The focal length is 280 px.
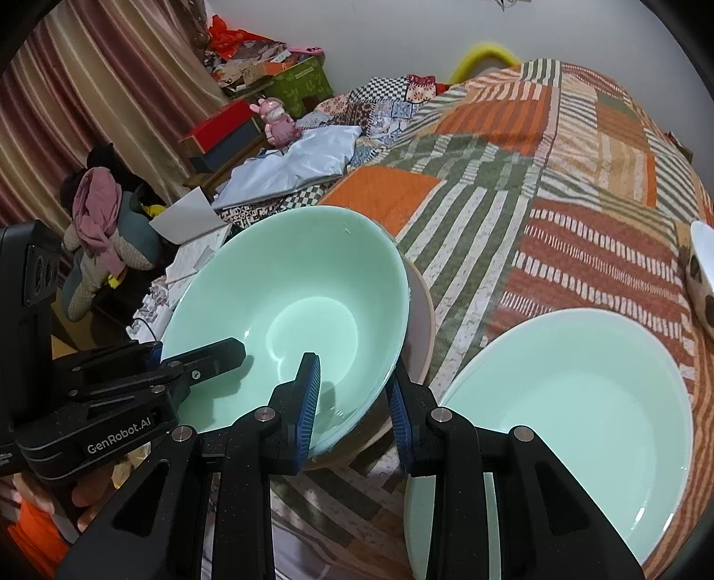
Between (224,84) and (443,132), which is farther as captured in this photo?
(224,84)

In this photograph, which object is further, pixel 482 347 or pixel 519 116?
pixel 519 116

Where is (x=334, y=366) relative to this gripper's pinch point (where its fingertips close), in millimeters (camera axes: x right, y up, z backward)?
(-9, -1, -18)

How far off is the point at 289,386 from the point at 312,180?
1.878ft

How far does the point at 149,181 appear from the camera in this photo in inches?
42.88

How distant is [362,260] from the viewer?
145 mm

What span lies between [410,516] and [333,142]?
80.1 cm

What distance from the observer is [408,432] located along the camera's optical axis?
7.3cm

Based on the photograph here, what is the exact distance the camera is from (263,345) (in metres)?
0.171

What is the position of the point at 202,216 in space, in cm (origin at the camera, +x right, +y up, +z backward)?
(-35.4, 19.4, -58.5)

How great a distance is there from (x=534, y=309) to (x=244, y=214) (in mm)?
666

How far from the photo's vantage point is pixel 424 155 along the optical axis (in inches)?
12.50

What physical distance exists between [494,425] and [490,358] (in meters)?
0.037

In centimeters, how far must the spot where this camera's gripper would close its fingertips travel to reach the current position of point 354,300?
4.4

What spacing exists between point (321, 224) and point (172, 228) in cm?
65.1

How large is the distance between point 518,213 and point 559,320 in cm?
13.2

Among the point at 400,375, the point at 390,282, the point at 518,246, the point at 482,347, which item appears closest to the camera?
the point at 400,375

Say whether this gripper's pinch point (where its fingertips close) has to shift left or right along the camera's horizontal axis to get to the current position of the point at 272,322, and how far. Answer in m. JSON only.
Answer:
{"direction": "left", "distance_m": 0.051}

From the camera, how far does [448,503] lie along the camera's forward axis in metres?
0.045

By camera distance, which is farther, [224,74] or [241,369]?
[224,74]

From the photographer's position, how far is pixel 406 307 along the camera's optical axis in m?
0.100

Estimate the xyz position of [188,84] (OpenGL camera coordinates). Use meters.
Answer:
(-0.917, 1.213, -1.023)

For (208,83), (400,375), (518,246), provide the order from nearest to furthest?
(400,375) < (518,246) < (208,83)

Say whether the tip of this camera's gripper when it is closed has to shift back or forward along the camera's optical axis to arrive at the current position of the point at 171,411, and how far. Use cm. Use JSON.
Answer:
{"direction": "back", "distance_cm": 3.9}

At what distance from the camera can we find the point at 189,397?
0.443 feet

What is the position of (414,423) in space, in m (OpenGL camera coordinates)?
(0.020, -0.038, -0.075)

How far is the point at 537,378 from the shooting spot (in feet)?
0.405
